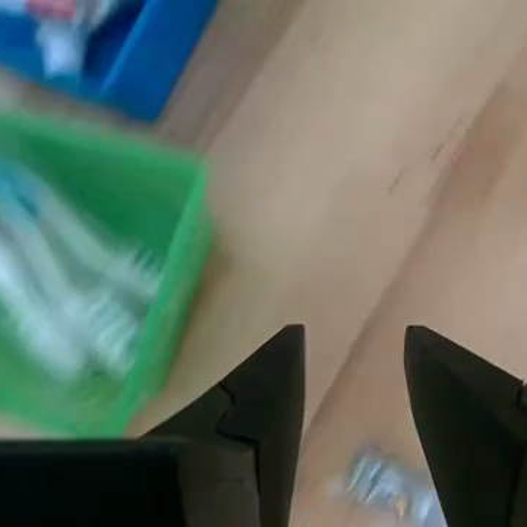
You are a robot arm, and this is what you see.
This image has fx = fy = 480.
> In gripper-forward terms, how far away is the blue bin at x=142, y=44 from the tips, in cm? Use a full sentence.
Projected onto the approach axis, the distance from the fingertips to the blue bin at x=142, y=44 comes to 12.3 centimetres.
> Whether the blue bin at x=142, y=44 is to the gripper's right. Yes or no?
no
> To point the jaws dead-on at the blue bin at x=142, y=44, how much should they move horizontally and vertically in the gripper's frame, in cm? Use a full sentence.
In the tool frame, pointing the fingers straight at the blue bin at x=142, y=44 calls for a shift of 8.3 centimetres to the left and 7.6 centimetres up.
